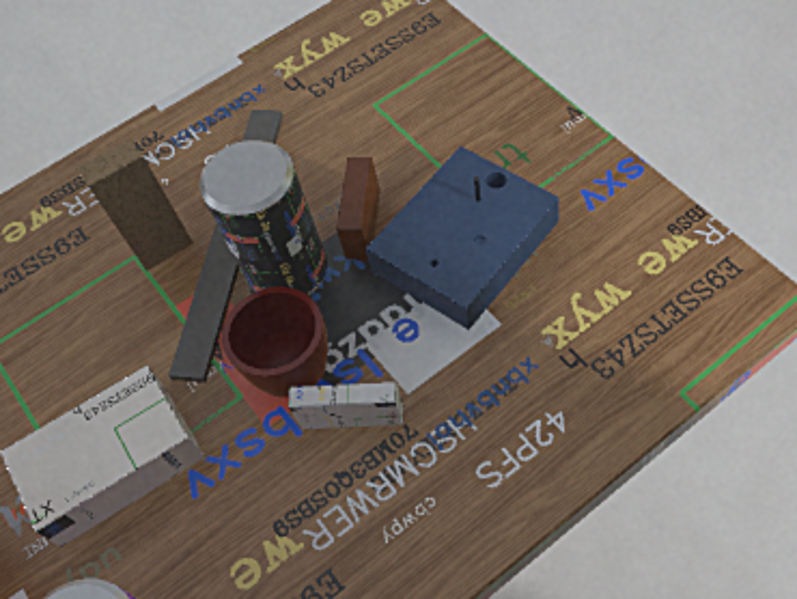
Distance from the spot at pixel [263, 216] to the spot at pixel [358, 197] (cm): 11
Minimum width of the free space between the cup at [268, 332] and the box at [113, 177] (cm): 11
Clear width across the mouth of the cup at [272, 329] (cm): 6
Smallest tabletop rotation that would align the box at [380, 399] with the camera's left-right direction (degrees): 1
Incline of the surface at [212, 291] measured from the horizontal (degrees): 0
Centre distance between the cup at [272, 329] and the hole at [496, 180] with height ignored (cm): 21
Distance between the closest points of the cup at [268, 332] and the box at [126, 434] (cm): 5
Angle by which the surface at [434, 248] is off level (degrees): 1
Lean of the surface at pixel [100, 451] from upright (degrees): 90
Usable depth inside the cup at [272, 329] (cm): 4
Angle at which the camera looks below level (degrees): 57
